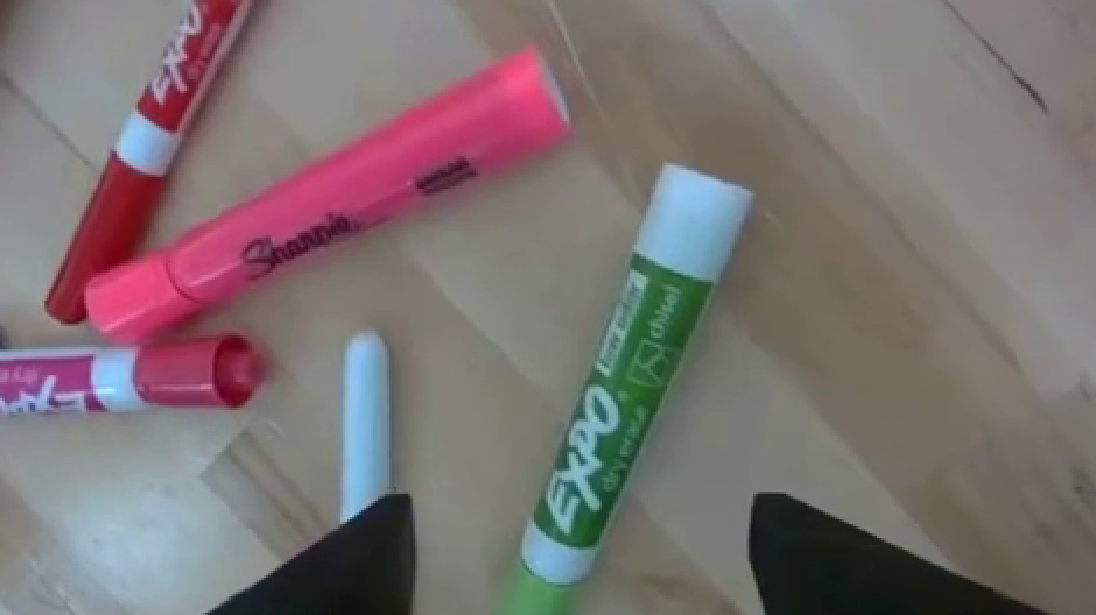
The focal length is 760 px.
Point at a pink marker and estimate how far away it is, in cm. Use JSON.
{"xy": [495, 119], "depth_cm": 14.4}
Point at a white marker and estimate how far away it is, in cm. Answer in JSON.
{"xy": [364, 364], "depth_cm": 17.5}
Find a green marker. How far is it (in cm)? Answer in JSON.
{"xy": [698, 208], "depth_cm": 14.1}
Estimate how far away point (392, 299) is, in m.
0.176
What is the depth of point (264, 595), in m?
0.074
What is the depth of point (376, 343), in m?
0.175
